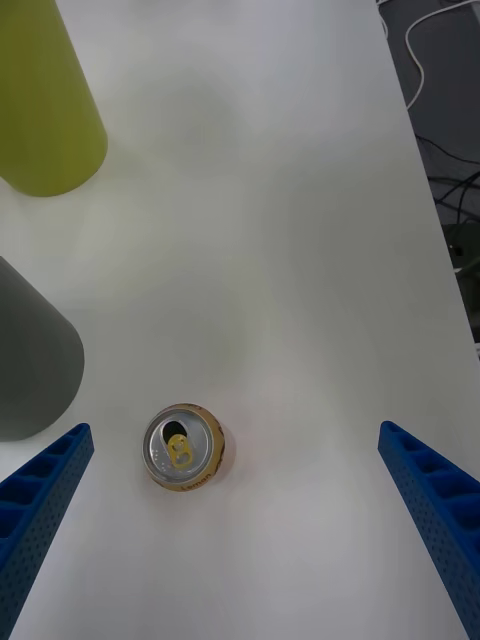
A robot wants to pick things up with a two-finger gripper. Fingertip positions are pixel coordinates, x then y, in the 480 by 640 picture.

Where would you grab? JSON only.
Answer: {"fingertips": [[177, 505], [201, 397]]}

